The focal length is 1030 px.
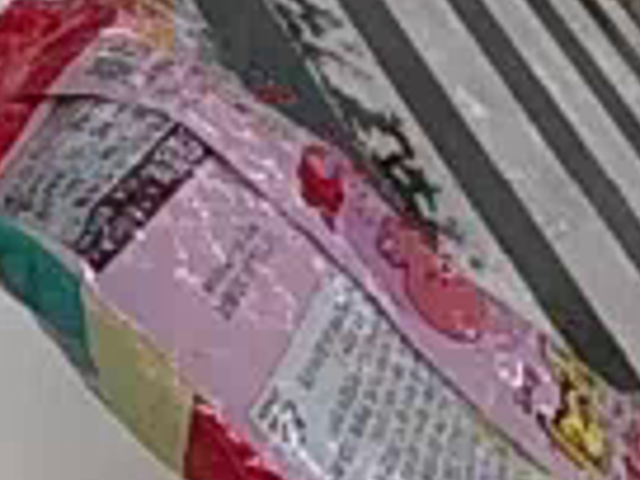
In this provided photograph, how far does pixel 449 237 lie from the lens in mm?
2596

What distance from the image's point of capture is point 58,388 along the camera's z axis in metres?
0.42

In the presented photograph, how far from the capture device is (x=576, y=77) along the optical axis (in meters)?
4.43

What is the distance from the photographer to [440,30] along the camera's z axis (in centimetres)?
350.5

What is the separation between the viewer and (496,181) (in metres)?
3.06

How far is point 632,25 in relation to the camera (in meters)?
6.10

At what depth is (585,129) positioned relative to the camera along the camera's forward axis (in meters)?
4.01

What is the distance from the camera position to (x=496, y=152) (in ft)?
10.51

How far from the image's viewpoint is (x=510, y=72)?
12.485 ft
